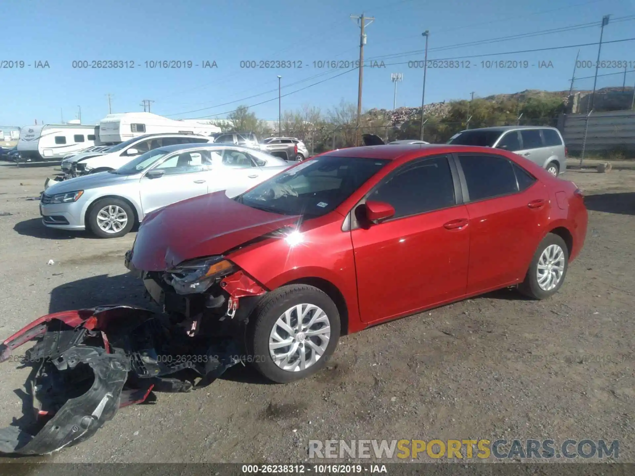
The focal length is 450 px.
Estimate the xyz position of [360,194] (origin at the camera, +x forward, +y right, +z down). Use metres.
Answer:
(3.71, 0.35, -0.36)

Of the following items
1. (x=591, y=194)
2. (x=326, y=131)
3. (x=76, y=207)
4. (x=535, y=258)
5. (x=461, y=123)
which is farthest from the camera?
(x=326, y=131)

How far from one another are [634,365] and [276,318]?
9.54ft

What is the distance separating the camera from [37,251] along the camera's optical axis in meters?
6.83

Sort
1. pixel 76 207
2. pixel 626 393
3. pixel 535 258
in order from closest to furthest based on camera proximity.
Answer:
pixel 626 393 < pixel 535 258 < pixel 76 207

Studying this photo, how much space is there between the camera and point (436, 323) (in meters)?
4.42

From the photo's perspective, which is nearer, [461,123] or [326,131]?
[461,123]

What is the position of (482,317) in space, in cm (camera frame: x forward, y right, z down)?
(454, 166, 80)

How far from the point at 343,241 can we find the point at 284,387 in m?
1.19

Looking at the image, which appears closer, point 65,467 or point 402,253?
point 65,467

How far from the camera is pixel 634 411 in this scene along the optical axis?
3057 millimetres

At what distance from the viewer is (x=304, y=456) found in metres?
2.69

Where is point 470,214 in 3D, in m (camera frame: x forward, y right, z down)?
(4.11, 1.40, -0.22)

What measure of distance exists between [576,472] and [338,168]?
2.95m

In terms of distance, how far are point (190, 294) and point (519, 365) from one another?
2.64 metres

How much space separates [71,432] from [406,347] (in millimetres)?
2571

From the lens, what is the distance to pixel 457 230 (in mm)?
4008

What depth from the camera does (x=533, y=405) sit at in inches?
123

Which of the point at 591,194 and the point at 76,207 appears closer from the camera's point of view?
the point at 76,207

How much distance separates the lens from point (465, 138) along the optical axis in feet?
40.8

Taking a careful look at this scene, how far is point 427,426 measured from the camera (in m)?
2.92

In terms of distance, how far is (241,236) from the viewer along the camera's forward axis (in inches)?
133

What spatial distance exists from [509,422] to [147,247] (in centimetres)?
299
